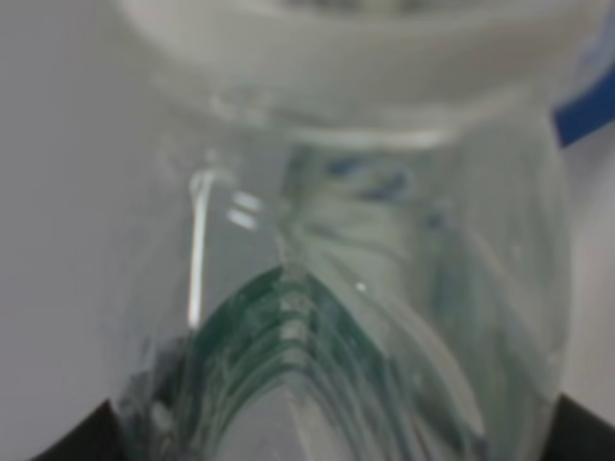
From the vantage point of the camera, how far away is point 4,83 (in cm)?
29.7

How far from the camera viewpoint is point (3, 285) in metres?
0.312

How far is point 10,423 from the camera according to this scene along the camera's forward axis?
321 mm

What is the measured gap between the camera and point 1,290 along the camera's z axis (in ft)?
1.021

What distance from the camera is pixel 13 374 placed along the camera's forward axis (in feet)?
1.047
